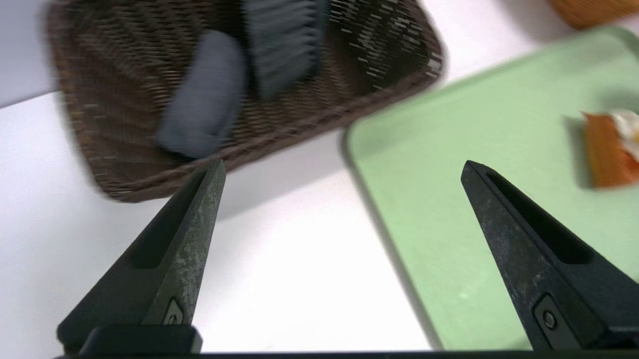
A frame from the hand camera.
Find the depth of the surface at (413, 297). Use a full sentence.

The surface at (413, 297) lies at roughly 30.9 cm from the camera.

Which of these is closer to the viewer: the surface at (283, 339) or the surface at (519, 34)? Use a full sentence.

Of the surface at (283, 339) and the surface at (519, 34), the camera is closer to the surface at (283, 339).

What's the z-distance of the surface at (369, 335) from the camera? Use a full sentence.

The camera sees the surface at (369, 335) at a depth of 29.9 cm.

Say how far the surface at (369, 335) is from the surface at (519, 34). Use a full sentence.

The surface at (519, 34) lies at a distance from the surface at (369, 335) of about 39.8 cm.

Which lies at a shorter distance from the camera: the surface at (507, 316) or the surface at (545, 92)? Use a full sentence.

From the camera's viewpoint, the closer of the surface at (507, 316) and the surface at (545, 92) is the surface at (507, 316).

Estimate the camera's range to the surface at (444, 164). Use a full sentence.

The surface at (444, 164) lies at roughly 34.6 cm from the camera.

